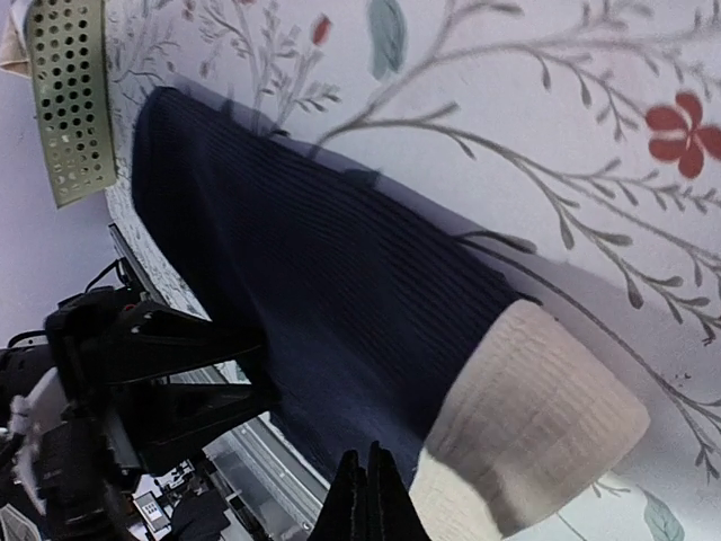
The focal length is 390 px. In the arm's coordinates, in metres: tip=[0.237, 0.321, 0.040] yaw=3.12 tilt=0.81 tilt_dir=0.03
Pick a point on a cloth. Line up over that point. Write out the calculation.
Cloth: at (536, 419)
Going straight down, the gripper lands at: (412, 427)
Offset right in the picture ≈ 0.033 m
Offset up in the picture ≈ 0.028 m
Picture right, in the arm's axes = (cos(yaw), sin(yaw)) = (cos(3.12), sin(3.12)) = (-1.000, 0.022)
Picture up, in the arm's axes = (-sin(yaw), cos(yaw)) = (-0.022, -1.000)
Move = offset right · picture right + offset up · picture up = 0.033 · (-1.000, 0.022) + 0.028 · (-0.022, -1.000) = (-0.034, -0.027) m
Target = tip + move = (0.237, 0.321) + (-0.034, -0.027) = (0.203, 0.294) m
Distance to move = √((-0.034)² + (-0.027)²) = 0.043 m
Lined up before the move (within 0.02 m)? 0.043 ≥ 0.02, so no
